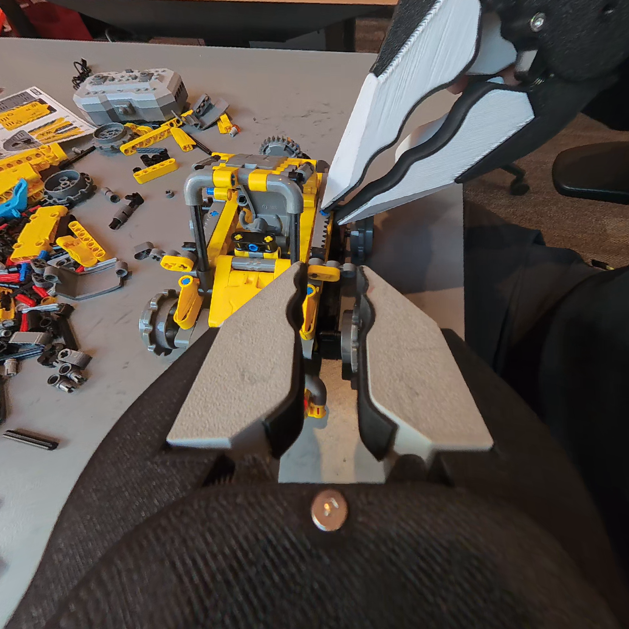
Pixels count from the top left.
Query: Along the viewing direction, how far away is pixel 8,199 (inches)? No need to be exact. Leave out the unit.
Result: 11
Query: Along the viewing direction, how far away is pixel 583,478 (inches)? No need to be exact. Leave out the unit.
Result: 6
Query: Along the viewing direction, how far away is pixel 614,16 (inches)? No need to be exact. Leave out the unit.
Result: 4
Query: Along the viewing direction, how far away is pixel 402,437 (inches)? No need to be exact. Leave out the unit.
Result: 3
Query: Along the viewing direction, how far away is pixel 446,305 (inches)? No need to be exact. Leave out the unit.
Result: 8
